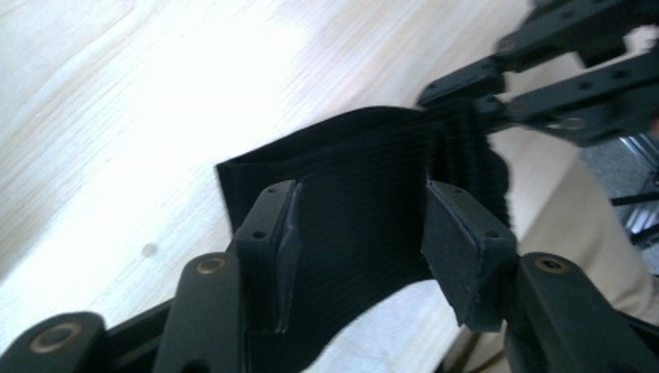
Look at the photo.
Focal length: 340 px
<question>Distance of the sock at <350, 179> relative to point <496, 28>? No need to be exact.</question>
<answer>That's roughly 6 inches.</answer>
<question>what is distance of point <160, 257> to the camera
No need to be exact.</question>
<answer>6 inches from the camera.</answer>
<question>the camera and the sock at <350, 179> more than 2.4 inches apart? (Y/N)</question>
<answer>Y</answer>
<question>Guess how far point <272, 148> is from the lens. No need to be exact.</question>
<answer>Depth: 6 inches.</answer>
